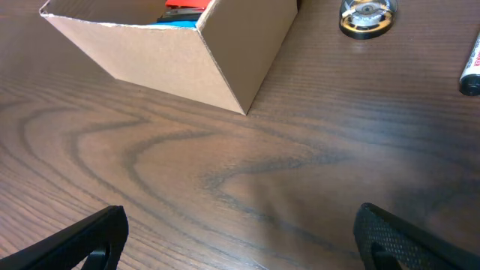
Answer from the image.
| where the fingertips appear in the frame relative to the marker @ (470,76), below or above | Below. |
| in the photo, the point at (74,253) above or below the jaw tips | Below. |
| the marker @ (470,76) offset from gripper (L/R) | 159 mm to the right. |
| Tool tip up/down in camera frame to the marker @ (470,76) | Up. |
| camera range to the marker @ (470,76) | 165 mm. |
